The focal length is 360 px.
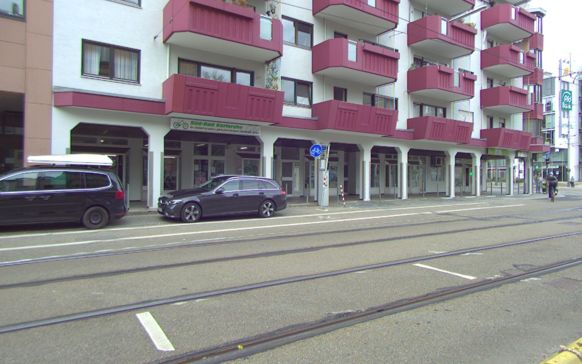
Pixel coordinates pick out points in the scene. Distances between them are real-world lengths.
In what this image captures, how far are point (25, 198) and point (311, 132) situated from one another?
39.5 feet

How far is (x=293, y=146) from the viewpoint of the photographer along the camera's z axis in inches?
882

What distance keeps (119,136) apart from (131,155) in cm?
101

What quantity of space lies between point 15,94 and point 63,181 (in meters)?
4.26

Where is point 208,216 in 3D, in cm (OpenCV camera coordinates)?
(-291, 114, 1254)

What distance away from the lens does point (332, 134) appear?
61.5 ft

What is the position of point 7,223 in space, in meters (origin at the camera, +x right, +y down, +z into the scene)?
(-7.78, 1.09, 9.57)

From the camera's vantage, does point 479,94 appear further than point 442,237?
Yes

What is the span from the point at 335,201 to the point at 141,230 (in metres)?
10.9

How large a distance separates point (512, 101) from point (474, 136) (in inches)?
149

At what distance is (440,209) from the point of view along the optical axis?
15.4m

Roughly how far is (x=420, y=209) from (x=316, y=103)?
6.52 meters

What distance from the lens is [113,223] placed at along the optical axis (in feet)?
34.8

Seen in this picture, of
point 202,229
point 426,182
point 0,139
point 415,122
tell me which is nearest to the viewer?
point 202,229

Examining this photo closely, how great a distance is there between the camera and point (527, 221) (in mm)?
11576

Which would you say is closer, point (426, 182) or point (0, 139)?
point (0, 139)

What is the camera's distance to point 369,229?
952 cm

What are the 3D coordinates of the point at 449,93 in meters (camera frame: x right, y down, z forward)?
(9.95, -5.35, 23.10)

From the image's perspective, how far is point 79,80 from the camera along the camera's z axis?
467 inches

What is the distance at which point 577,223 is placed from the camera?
1131 cm

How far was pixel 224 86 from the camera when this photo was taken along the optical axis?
13.6 meters

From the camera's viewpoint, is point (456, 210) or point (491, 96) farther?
point (491, 96)

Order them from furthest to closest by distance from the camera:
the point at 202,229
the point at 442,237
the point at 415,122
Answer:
1. the point at 415,122
2. the point at 202,229
3. the point at 442,237
